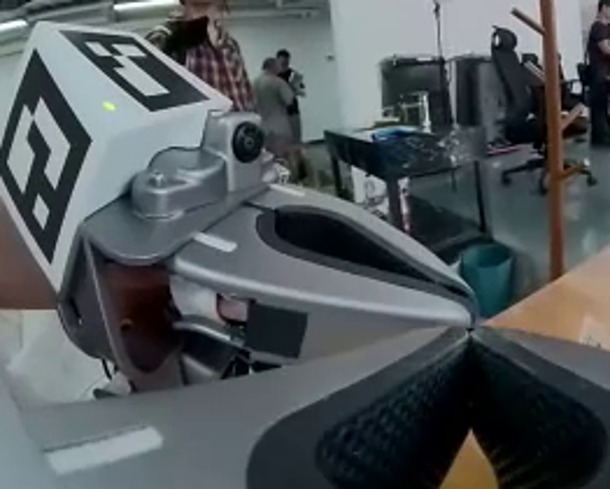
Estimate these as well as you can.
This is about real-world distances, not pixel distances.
So how far is the point at (x=403, y=47) from the point at (x=501, y=296)?

~2.31 m

What's the z-distance of the point at (x=399, y=87) from the camera?

~2.62 m

Which one is less deep in the scene, the point at (x=501, y=296) or the point at (x=334, y=136)?

The point at (x=501, y=296)

The point at (x=371, y=138) closer than 3 m to the lens?

Yes

What distance is the point at (x=532, y=245) from the camera at?

~1.40 m

Tell me the distance from the camera to the point at (x=403, y=47).

~2.63 m

The point at (x=343, y=380) is how far from the camera?

~0.08 m

